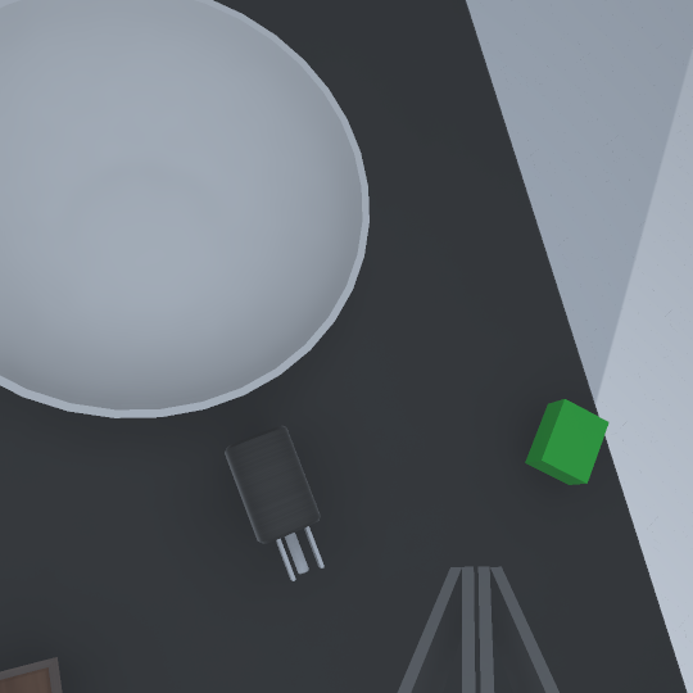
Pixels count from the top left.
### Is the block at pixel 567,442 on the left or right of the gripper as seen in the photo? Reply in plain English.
In the photo, the block at pixel 567,442 is found to the right of the gripper.

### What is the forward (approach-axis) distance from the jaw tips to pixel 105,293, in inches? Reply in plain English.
The approach depth from the fingertips to pixel 105,293 is about 9.1in.

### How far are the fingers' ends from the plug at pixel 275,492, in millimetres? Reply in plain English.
The Euclidean distance from the gripper fingertips to the plug at pixel 275,492 is 231mm.

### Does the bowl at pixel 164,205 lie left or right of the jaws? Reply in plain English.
Compared with the jaws, the bowl at pixel 164,205 is off to the left.

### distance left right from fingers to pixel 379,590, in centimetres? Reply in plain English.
The lateral move that lines the hand up with pixel 379,590 is 4.0cm left.

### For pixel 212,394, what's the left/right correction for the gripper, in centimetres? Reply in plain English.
Compared with the fingertips, pixel 212,394 sits off to the side by 10.1cm left.

